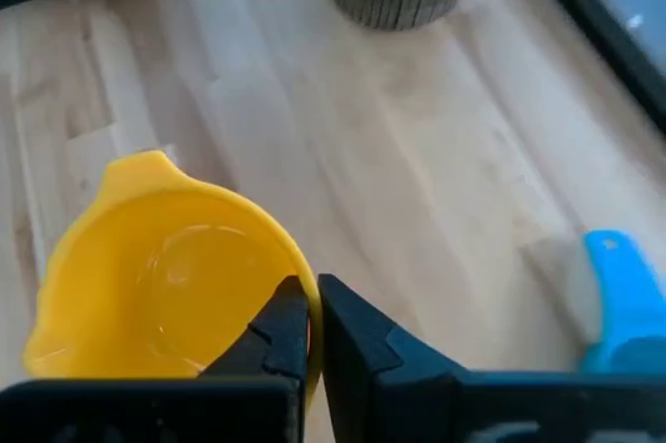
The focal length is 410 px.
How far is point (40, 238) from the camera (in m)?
0.336
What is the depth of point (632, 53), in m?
0.326
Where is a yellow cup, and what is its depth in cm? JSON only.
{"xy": [173, 260], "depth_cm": 12.7}
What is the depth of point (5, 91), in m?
0.387
